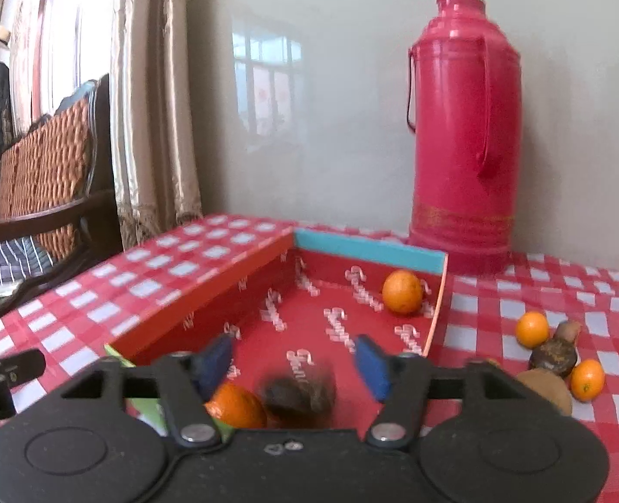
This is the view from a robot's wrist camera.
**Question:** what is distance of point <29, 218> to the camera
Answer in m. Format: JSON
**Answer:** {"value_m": 0.482}

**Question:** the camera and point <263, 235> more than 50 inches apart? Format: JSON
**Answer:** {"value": false}

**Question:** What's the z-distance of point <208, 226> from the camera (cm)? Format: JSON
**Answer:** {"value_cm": 57.8}

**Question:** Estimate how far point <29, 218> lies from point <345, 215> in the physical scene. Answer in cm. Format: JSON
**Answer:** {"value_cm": 65.8}

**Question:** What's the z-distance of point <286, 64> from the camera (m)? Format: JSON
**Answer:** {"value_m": 0.537}

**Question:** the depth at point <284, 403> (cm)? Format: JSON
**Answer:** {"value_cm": 15.7}

